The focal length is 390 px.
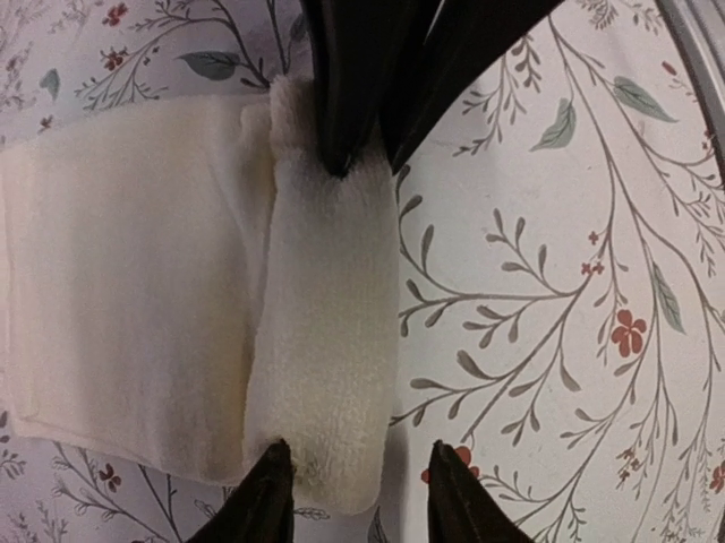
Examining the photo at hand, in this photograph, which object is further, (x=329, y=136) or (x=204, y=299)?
(x=204, y=299)

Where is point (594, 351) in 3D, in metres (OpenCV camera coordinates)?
(0.078, 0.028, 0.111)

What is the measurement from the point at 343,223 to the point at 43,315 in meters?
0.129

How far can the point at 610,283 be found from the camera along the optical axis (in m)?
0.113

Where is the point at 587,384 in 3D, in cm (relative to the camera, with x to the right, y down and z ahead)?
(7.6, 3.9, 11.0)

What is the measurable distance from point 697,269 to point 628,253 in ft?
0.120

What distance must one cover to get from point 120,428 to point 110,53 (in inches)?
6.62

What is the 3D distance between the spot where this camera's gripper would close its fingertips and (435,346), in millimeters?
42

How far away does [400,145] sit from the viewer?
9.3cm

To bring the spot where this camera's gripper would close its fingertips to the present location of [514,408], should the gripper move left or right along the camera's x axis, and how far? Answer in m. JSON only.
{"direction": "right", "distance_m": 0.049}

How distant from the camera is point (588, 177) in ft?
0.385

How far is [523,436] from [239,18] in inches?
7.62

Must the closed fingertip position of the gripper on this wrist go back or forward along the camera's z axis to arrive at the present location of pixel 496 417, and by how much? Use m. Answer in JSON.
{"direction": "forward", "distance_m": 0.018}

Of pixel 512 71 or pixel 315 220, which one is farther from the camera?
pixel 512 71

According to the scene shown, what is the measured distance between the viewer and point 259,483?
0.072 metres

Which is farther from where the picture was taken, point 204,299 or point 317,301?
point 204,299

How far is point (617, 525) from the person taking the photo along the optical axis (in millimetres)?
102

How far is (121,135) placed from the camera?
0.124 meters

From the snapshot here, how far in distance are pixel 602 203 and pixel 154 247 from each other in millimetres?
155

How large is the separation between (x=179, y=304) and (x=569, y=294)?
0.127 m

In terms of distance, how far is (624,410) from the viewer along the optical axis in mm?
108

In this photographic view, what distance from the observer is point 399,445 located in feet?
0.372

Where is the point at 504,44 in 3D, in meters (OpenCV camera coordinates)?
(0.029, -0.045, 0.066)

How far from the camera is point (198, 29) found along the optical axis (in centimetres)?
13.7

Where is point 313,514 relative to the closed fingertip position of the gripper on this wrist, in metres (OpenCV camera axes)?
(-0.016, 0.033, 0.019)
